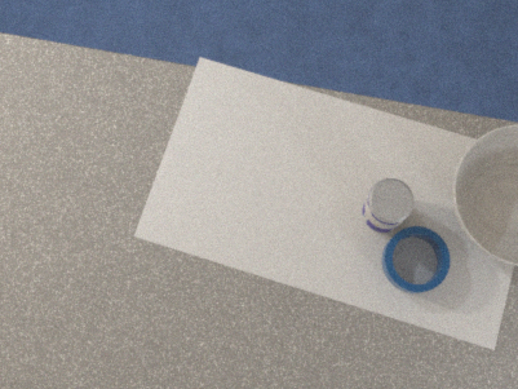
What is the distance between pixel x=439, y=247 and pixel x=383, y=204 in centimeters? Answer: 13 cm
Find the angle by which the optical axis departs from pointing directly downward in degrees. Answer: 10°
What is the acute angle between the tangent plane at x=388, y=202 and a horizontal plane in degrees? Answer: 0°
